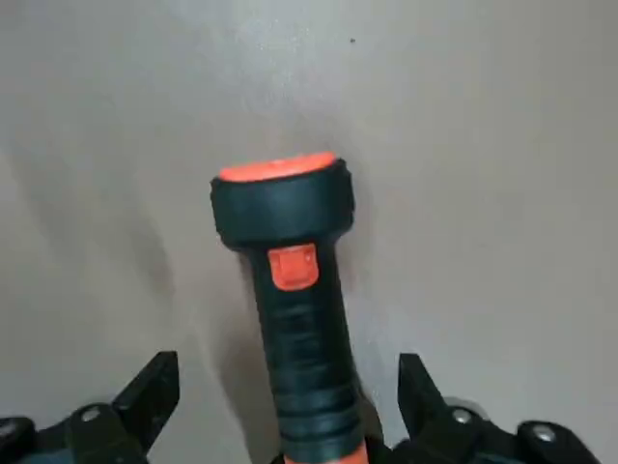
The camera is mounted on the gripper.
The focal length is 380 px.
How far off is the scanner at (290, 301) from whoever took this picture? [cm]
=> 12.4 cm.
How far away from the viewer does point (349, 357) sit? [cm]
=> 13.8 cm.
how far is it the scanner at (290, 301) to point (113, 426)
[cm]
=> 5.9 cm.
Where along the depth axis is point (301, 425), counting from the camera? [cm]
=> 13.2 cm.
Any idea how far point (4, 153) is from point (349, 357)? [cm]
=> 17.3 cm.
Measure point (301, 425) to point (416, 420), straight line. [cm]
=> 4.2 cm.
